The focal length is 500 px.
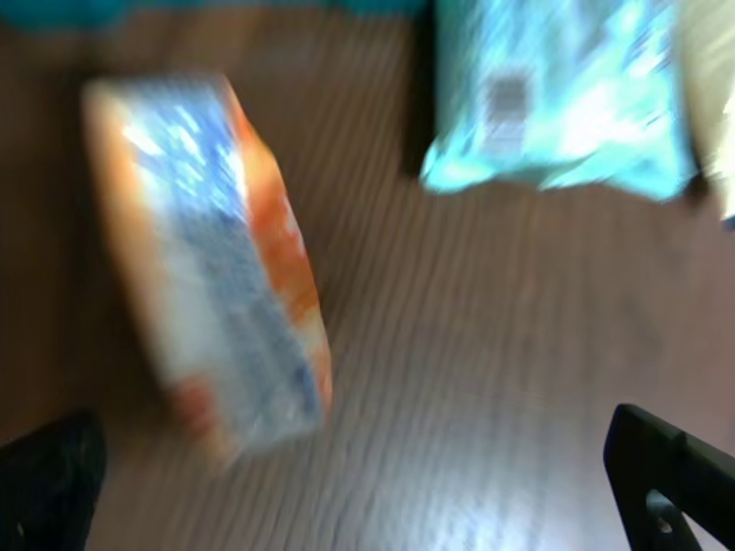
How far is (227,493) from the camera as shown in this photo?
144 millimetres

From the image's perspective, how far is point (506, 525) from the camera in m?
0.167

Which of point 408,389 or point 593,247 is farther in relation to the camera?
point 593,247

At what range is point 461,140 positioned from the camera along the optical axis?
157mm

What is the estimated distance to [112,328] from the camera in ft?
0.459

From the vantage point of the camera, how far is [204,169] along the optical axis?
0.104 m

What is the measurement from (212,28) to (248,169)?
0.267ft

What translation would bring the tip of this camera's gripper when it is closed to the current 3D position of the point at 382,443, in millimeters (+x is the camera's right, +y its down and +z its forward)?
(9, 19, 64)

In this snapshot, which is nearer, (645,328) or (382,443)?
(382,443)

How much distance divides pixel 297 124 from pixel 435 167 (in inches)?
1.88

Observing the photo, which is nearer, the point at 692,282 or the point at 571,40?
the point at 571,40

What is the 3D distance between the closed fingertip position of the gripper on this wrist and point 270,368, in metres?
0.023

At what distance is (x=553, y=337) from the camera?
18.2cm

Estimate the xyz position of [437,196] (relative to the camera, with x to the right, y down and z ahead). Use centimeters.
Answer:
(2.4, -2.8, 17.6)

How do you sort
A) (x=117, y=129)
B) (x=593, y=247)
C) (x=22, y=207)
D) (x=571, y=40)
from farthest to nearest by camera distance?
(x=593, y=247) > (x=571, y=40) > (x=22, y=207) > (x=117, y=129)

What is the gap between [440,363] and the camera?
16.8 centimetres

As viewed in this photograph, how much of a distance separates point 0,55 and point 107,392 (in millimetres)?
104

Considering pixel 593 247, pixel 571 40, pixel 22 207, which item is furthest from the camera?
pixel 593 247

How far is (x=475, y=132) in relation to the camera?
0.155 m

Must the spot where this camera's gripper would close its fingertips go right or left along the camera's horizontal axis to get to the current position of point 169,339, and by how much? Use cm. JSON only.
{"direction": "left", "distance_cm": 3.5}

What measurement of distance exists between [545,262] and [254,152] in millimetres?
120

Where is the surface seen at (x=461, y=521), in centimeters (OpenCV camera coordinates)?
(3.1, 8.0, 16.3)

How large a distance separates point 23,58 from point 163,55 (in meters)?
0.039

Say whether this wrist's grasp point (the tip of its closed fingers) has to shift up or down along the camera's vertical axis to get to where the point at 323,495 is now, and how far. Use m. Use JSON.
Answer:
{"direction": "down", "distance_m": 0.033}

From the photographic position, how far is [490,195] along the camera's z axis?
182 millimetres

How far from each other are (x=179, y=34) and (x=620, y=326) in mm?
187

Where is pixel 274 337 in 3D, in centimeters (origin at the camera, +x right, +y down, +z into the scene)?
(-1.9, 1.3, 10.1)
